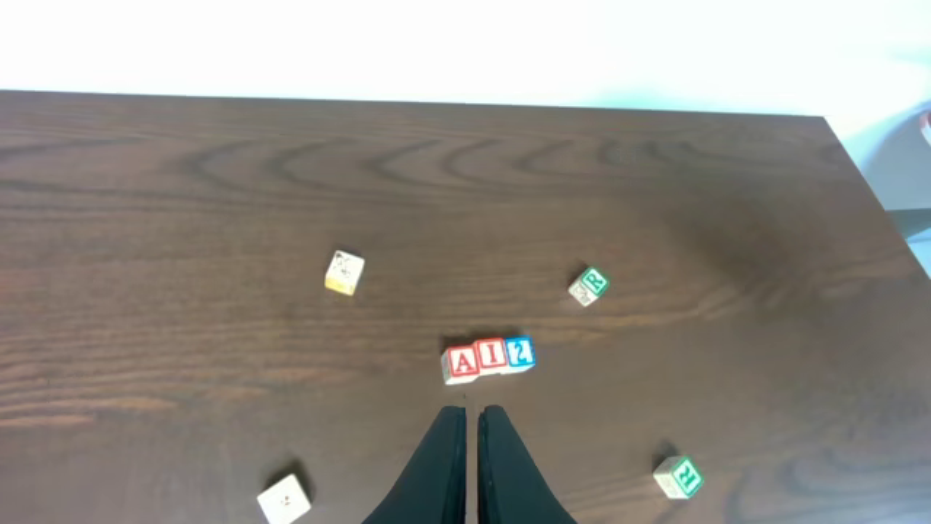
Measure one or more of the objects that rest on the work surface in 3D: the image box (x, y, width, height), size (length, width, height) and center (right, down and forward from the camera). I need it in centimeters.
white letter block: [441, 346, 39, 40], [3.3, 3.3, 3.0], [-0.8, 10.6, 47.3] cm
white letter block: [324, 250, 41, 45], [3.4, 3.0, 3.1], [-12.3, 1.4, 48.3] cm
white letter block: [653, 456, 51, 43], [3.6, 3.3, 3.0], [21.6, 22.2, 48.4] cm
white letter block: [569, 268, 41, 39], [3.1, 3.1, 3.1], [14.3, 3.1, 55.7] cm

